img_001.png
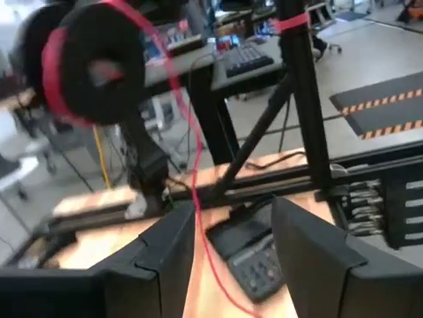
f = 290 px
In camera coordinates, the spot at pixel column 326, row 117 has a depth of 251.7 cm.
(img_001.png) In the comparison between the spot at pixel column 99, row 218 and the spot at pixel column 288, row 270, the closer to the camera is the spot at pixel column 288, row 270.
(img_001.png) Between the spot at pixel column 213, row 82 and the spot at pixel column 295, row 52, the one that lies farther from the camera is the spot at pixel column 213, row 82.
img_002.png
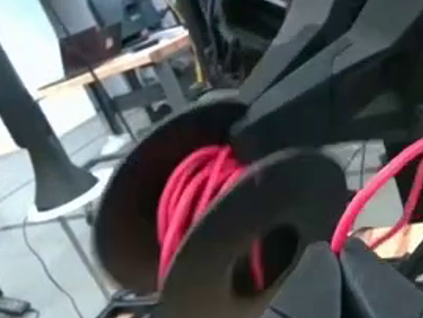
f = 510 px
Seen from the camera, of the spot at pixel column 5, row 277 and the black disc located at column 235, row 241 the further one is the spot at pixel column 5, row 277.
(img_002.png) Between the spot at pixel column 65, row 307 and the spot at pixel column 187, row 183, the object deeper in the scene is the spot at pixel column 65, row 307.
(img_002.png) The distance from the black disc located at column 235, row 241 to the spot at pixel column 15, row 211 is 492.3 cm.
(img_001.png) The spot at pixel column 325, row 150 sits 52.9 cm from the camera.
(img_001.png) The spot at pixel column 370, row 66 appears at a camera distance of 328.8 cm.
